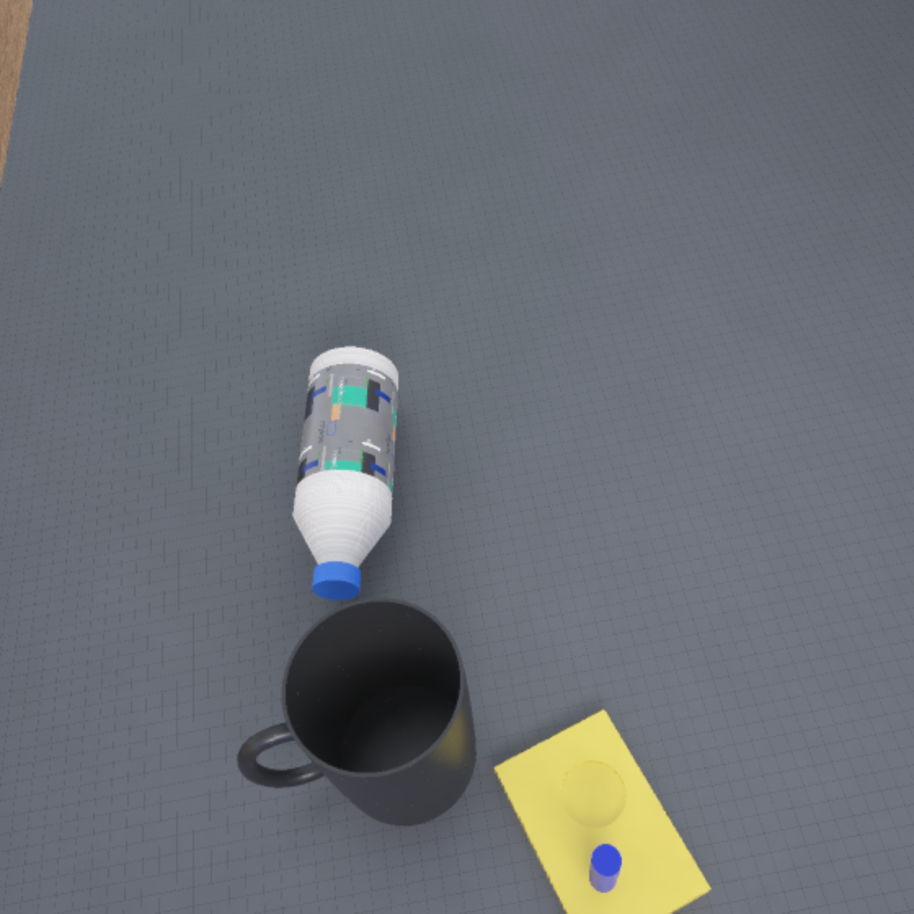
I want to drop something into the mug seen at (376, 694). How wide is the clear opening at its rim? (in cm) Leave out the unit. 8.8
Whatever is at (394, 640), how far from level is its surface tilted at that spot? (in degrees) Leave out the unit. 89
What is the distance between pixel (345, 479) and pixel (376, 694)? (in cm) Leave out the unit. 13.8
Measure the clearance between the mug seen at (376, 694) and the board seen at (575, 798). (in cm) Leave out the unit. 1.2
